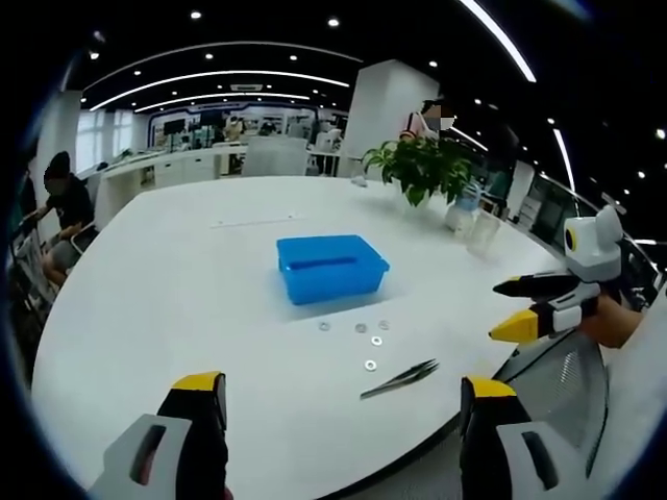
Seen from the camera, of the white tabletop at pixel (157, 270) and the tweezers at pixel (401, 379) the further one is the white tabletop.
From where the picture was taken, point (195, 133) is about 3241 mm away.
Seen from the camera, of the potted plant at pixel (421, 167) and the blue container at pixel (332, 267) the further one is the potted plant.
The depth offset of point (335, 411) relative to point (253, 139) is -1042 mm.
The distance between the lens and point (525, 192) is 4514 mm.
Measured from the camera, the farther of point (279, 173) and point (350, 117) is point (350, 117).
